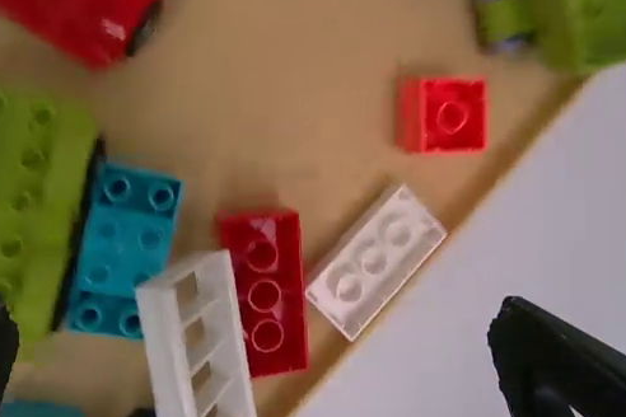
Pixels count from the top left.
1. how far away is the white studded brick at (377, 259) from the small red brick at (443, 115)
[inches] Digits only.
2.7
2. Say how far the red studded brick at (265, 293) is from the teal studded brick at (122, 246). [inches] Digits only.
2.3
3. From this photo, how wide is the small red brick at (443, 115) (inches)? Digits only.
1.5
4. I'm curious how wide the white studded brick at (377, 259) is. [inches] Digits only.
1.4
5. Find the distance between the red studded brick at (265, 293) and the camera. [inches] Digits only.
7.8
6. closest to cam between the white openwork brick at (204, 348) and the white studded brick at (377, 259)?
white openwork brick
